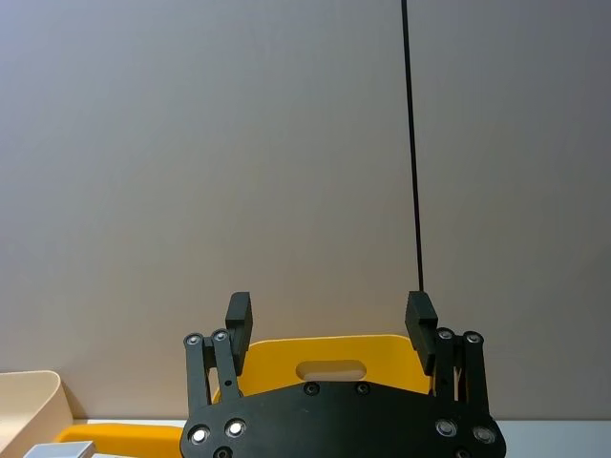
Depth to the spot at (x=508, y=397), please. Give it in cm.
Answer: 40.7 centimeters, roughly.
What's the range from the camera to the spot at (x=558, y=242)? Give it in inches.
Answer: Its depth is about 13.3 inches.
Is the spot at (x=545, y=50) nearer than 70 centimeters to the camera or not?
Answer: yep
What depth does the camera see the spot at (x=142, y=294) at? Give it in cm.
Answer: Roughly 42.9 centimeters.
